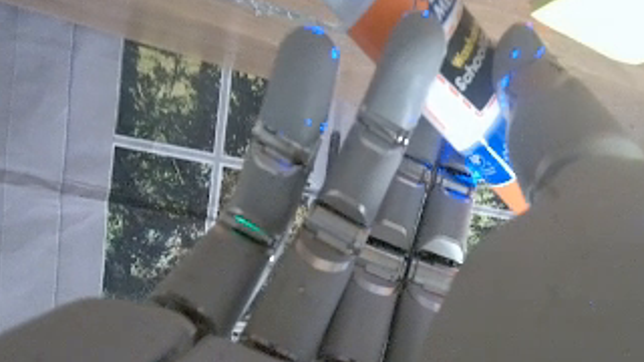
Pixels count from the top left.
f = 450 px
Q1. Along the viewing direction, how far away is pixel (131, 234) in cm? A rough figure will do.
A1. ~61 cm

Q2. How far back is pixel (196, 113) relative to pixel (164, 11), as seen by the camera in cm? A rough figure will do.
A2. ~16 cm

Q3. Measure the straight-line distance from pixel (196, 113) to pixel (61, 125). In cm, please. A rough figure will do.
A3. ~14 cm

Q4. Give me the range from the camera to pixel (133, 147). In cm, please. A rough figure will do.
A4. ~61 cm

